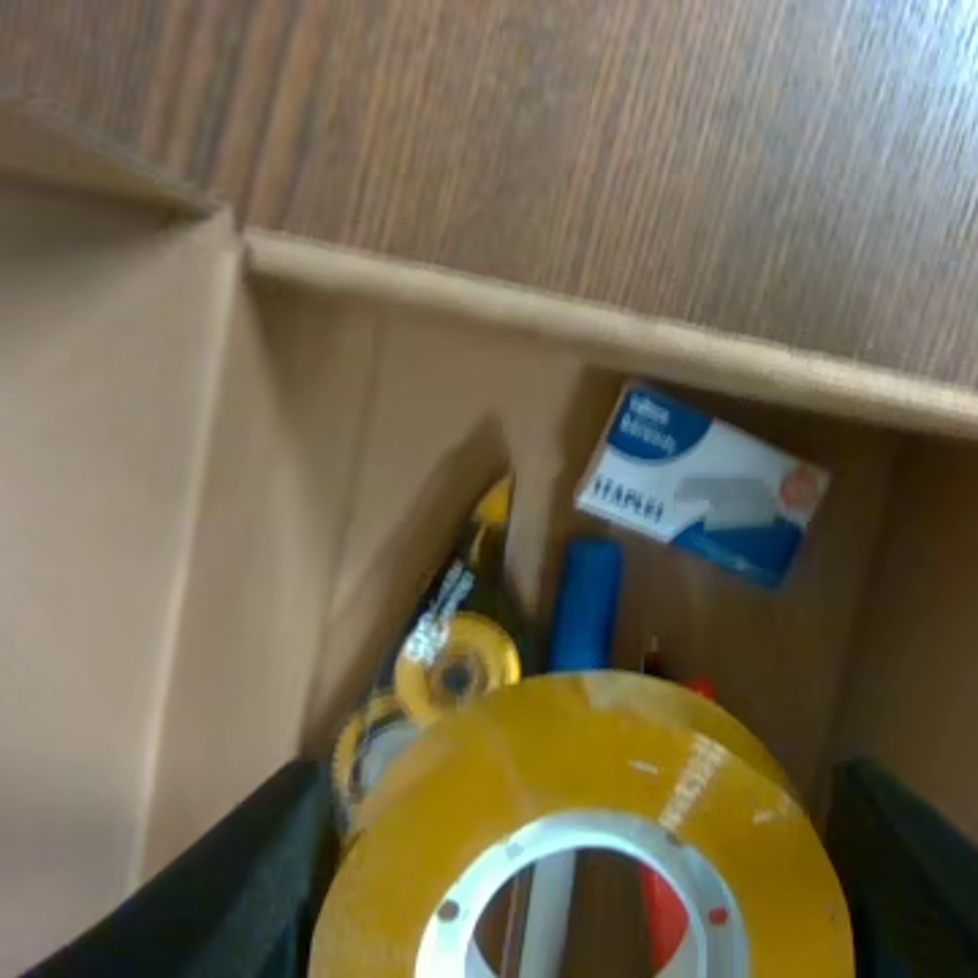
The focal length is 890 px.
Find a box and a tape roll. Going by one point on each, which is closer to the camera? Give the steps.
Box: at (120, 430), depth ≈ 11.2 cm
Tape roll: at (585, 762), depth ≈ 7.8 cm
Compare the depths: 7.8 < 11.2
Answer: tape roll
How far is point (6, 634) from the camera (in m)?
0.118
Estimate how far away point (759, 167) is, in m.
0.206
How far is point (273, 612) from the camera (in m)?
0.161
